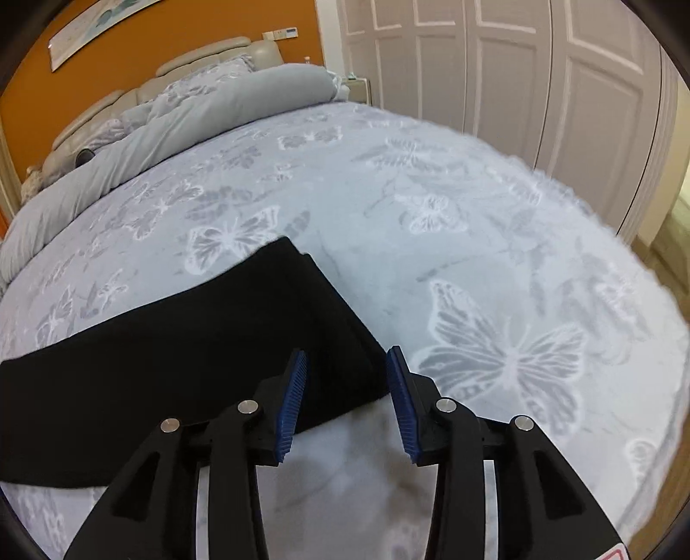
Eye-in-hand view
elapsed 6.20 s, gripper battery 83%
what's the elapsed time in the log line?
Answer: 6.20 s
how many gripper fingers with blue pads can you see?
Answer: There are two.
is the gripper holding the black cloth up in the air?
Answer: No, the cloth is lying on the bed.
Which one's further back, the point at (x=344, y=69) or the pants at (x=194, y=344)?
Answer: the point at (x=344, y=69)
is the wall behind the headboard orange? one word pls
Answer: Yes
